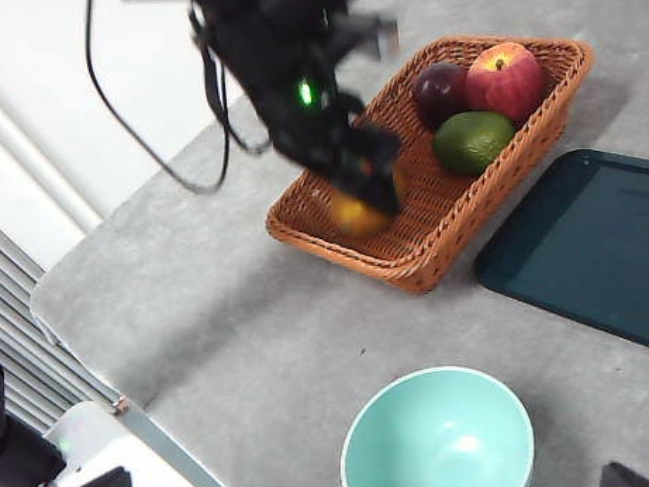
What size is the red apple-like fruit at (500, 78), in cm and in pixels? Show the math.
Real size ~ 6.9 cm
Endpoints: (471, 67), (543, 94)
Size in the image = sqrt((543 - 471)**2 + (94 - 67)**2) = 77 px
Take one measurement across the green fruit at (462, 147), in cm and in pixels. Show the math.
Real size ~ 6.2 cm
Endpoints: (444, 168), (494, 113)
Size in the image = sqrt((494 - 444)**2 + (168 - 113)**2) = 74 px
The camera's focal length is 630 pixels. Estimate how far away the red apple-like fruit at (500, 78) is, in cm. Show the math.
Distance = focal length * real size / size in the image = 630 * 6.9 / 77 = 56.5 cm
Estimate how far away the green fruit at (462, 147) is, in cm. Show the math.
Distance = focal length * real size / size in the image = 630 * 6.2 / 74 = 52.8 cm
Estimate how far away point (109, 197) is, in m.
1.497
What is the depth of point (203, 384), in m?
0.574
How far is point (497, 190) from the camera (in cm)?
54.1
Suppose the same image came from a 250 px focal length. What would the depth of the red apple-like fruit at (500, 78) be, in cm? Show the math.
Distance = focal length * real size / size in the image = 250 * 6.9 / 77 = 22.4 cm
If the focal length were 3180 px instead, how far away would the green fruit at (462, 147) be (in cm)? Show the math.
Distance = focal length * real size / size in the image = 3180 * 6.2 / 74 = 266.4 cm
